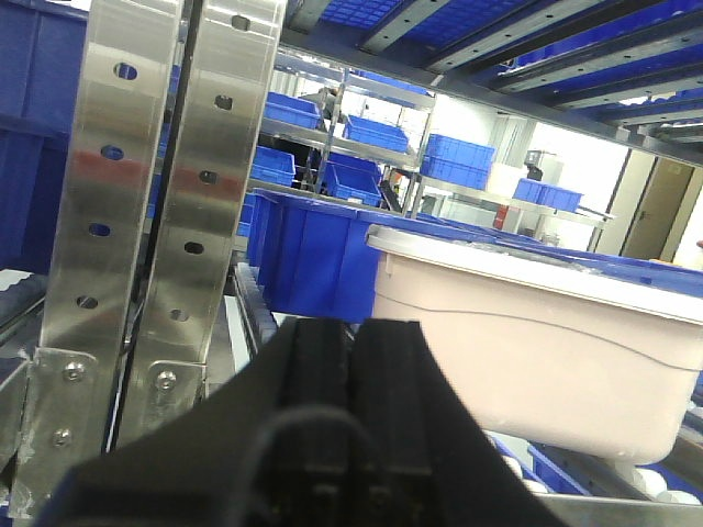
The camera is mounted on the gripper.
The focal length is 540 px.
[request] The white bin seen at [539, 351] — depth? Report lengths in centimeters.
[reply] 45.2 cm.
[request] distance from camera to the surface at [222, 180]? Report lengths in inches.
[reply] 14.2 in.
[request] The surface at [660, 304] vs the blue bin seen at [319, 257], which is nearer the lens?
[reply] The surface at [660, 304].
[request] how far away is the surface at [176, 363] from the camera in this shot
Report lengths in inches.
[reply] 15.5 in.
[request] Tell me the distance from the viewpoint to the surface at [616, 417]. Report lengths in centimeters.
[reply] 46.1 cm.
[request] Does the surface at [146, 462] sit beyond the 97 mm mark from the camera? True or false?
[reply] False.
